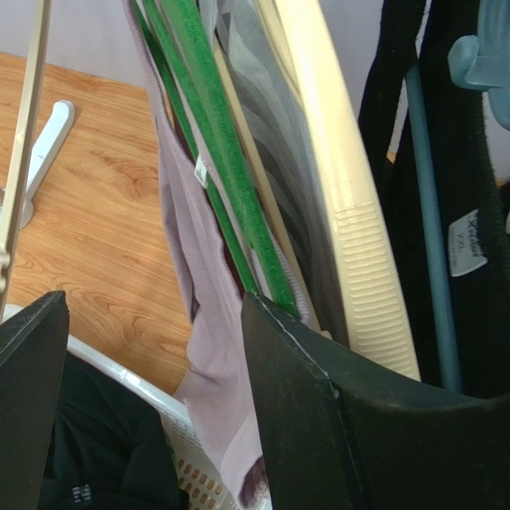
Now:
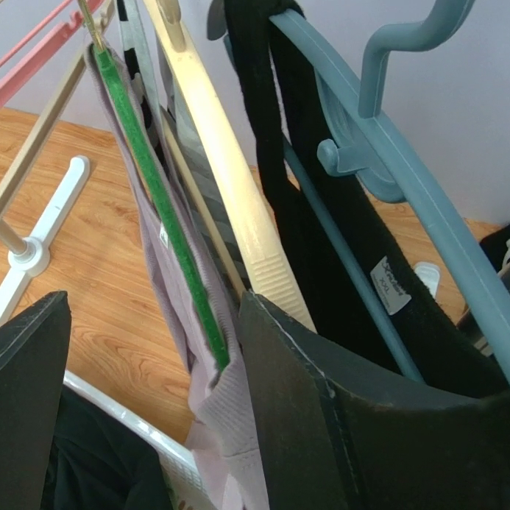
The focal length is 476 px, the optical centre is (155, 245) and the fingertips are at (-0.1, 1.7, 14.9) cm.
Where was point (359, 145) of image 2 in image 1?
[507, 54]
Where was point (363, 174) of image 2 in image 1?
[496, 93]
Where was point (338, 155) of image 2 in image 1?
[475, 60]
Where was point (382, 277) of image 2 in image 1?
[462, 232]
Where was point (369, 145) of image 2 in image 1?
out of view
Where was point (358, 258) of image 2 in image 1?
[441, 207]
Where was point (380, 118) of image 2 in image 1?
out of view
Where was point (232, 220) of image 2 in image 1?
[318, 156]
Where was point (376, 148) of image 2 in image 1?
out of view
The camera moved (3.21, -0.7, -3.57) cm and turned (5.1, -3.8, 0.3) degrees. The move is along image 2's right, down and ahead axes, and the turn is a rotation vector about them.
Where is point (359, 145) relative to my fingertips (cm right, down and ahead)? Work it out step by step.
Match in image 1: (507, 54)
Lens distortion: small
Without the rotation = (507, 54) rotated by (-5.1, 3.8, -0.3) degrees = (545, 91)
Shift in x = 545 - 359 = 186 px
Pixels from centre = 545 - 155 = 390 px
Depth = (focal length · move right - pixels from centre · move ahead) / shift = (476 · 3.21 - 390 · (-3.57)) / 186 = (1527.96 - (-1392.3)) / 186 = 2920.26 / 186 = 15.7 cm
Right of the camera = (x - centre x) · depth / focal length = (359 - 155) · 15.7 / 476 = 6.7 cm
Down from the camera = (y - centre y) · depth / focal length = (145 - 245) · 15.7 / 476 = -3.3 cm
Offset = (right, down, depth) - fingertips = (6.7, -3.3, 15.7) - (-0.1, 1.7, 14.9) = (6.8, -5.0, 0.8) cm
Between the fingers? no
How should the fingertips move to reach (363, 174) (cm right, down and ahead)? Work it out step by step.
Match in image 1: (496, 93)
Lens distortion: small
Without the rotation = (496, 93) rotated by (-5.1, 3.8, -0.3) degrees = (536, 130)
Shift in x = 536 - 363 = 173 px
Pixels from centre = 536 - 155 = 381 px
Depth = (focal length · move right - pixels from centre · move ahead) / shift = (476 · 3.21 - 381 · (-3.57)) / 173 = (1527.96 - (-1360.17)) / 173 = 2888.13 / 173 = 16.7 cm
Right of the camera = (x - centre x) · depth / focal length = (363 - 155) · 16.7 / 476 = 7.3 cm
Down from the camera = (y - centre y) · depth / focal length = (174 - 245) · 16.7 / 476 = -2.5 cm
Offset = (right, down, depth) - fingertips = (7.3, -2.5, 16.7) - (-0.1, 1.7, 14.9) = (7.4, -4.2, 1.8) cm
Between the fingers? no
